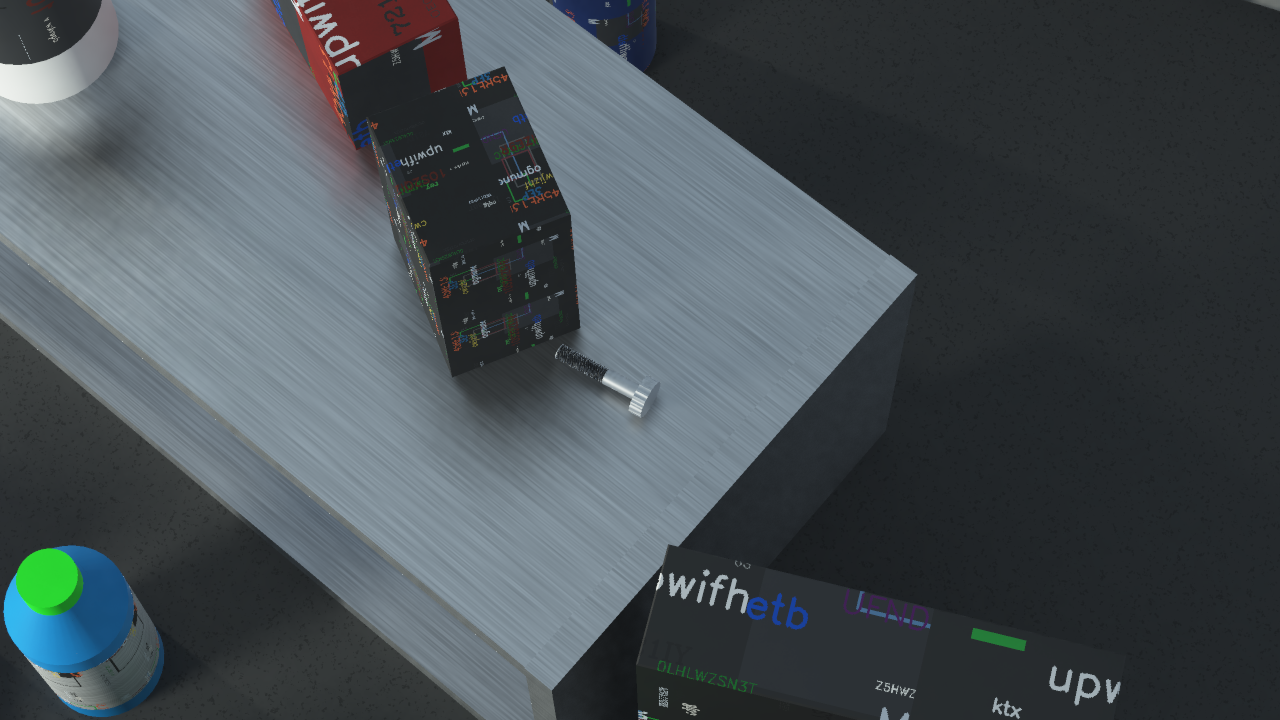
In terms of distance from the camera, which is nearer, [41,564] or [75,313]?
[41,564]

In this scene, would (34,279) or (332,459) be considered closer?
(332,459)

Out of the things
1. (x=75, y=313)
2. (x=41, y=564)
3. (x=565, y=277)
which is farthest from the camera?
(x=75, y=313)

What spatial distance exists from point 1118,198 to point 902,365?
163 millimetres

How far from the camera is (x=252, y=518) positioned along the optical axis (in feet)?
4.726

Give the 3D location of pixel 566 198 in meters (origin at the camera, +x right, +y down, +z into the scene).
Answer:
(-0.036, -0.078, 1.296)

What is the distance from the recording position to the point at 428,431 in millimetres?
1251

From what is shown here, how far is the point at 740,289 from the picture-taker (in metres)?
1.276

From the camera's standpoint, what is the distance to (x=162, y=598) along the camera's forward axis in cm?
144.1

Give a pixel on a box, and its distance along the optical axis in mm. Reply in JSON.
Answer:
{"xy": [478, 220], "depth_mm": 1151}

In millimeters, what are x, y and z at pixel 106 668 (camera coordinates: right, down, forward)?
(-269, 155, 1348)

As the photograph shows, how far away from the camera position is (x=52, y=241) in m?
1.290

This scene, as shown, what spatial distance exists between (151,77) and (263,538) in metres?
0.271

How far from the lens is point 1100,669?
1130mm

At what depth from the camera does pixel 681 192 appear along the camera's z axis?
1296mm

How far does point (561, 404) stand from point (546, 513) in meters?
0.054

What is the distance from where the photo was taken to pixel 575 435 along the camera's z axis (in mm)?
1249

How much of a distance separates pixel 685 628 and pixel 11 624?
38.1 centimetres

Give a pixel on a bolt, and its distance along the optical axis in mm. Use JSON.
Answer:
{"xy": [613, 380], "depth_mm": 1245}
